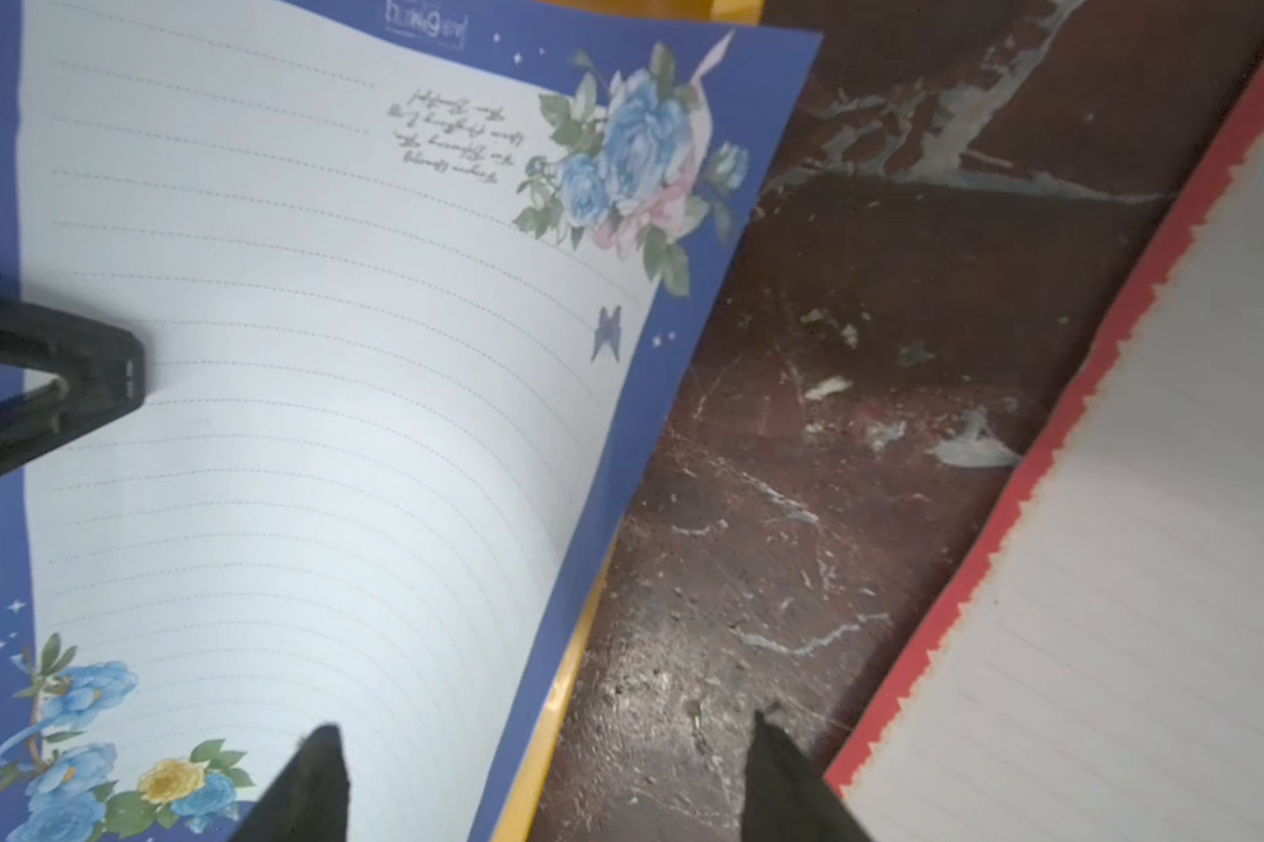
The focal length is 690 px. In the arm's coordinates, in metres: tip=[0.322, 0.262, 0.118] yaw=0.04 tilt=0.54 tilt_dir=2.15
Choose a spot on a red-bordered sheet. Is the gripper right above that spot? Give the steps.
Red-bordered sheet: at (1222, 561)
Where the gripper would land: (651, 558)
Offset right in the image ≈ 0.130 m
Offset up in the image ≈ 0.012 m
Image right, in the arm's axes = (cos(yaw), sin(yaw)) = (cos(0.04), sin(0.04)) = (0.999, 0.040)
Image up, in the arm's axes = (-sin(yaw), cos(yaw)) = (-0.040, 0.999)
Move = offset right * image right + offset up * image up = 0.130 * (0.999, 0.040) + 0.012 * (-0.040, 0.999) = (0.129, 0.017) m
New position = tip + move = (0.322, 0.262) + (0.129, 0.017) = (0.451, 0.279) m
Distance to move = sqrt(0.129^2 + 0.017^2) = 0.130 m
Lined up (within 0.02 m)? 0.130 >= 0.02, so no
